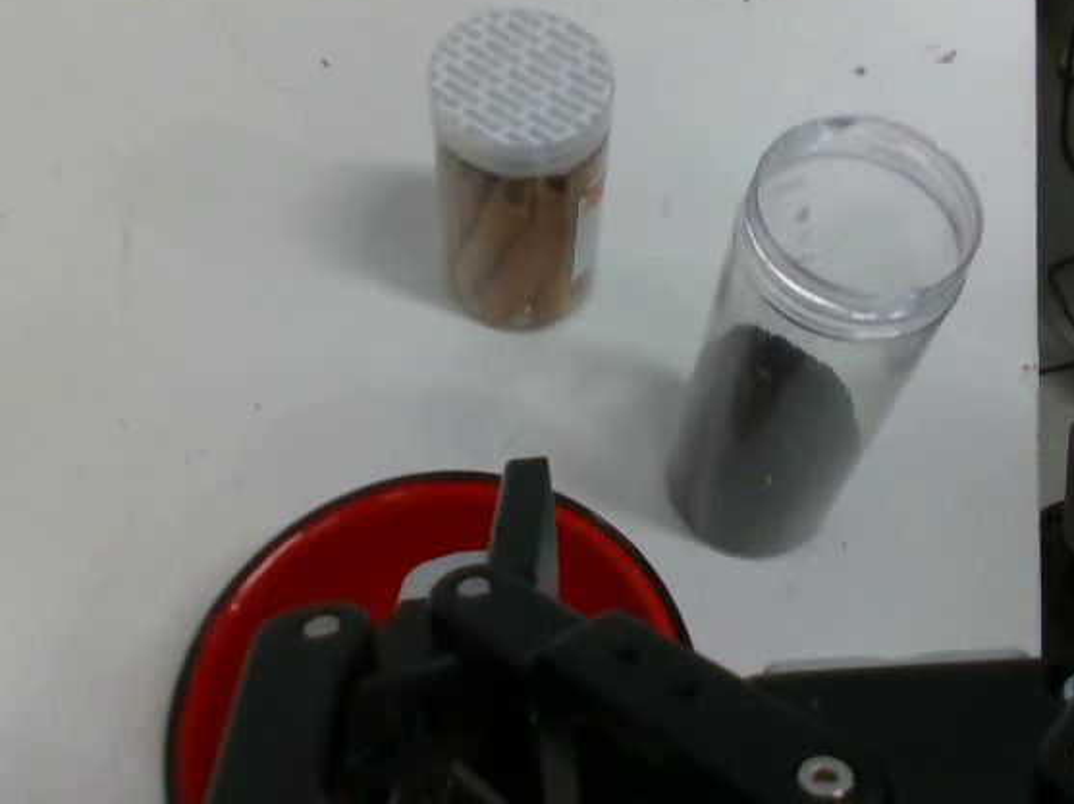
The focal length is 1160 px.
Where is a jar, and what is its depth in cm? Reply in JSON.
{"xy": [859, 216], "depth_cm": 30.6}
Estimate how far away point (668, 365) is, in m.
0.477
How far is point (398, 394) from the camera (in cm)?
46.0
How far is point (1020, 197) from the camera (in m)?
0.538
